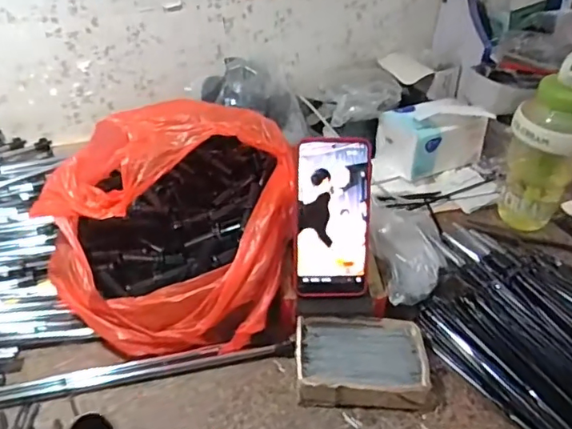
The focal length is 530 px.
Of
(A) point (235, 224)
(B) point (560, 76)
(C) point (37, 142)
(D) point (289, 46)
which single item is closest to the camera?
(A) point (235, 224)

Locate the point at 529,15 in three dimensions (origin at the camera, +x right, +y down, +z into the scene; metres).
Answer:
(0.411, -0.336, 0.900)

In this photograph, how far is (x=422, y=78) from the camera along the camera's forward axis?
907 mm

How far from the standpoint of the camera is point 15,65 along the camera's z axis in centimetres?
72.1

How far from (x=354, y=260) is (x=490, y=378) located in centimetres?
18.4

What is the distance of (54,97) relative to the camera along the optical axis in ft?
2.526

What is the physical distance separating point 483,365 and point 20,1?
2.307ft

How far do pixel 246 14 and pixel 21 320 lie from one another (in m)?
0.535

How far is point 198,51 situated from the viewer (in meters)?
0.820

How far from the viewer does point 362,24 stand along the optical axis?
887 mm

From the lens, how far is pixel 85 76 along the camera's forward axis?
769mm

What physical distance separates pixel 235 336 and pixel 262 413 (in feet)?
0.273

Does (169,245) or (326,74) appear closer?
(169,245)

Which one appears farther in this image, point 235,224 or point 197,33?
point 197,33

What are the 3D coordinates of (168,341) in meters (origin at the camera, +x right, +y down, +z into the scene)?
(-0.121, 0.130, 0.547)

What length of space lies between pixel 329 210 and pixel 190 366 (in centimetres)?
22.0

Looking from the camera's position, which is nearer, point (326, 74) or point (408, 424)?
point (408, 424)

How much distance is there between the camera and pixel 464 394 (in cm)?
55.1

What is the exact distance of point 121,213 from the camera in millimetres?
528

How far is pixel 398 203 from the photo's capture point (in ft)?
2.613

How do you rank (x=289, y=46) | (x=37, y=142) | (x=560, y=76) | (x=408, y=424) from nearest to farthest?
(x=408, y=424)
(x=560, y=76)
(x=37, y=142)
(x=289, y=46)

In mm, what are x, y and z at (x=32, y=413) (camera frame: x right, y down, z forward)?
(-242, 190, 508)

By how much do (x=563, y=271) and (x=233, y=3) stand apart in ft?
1.930
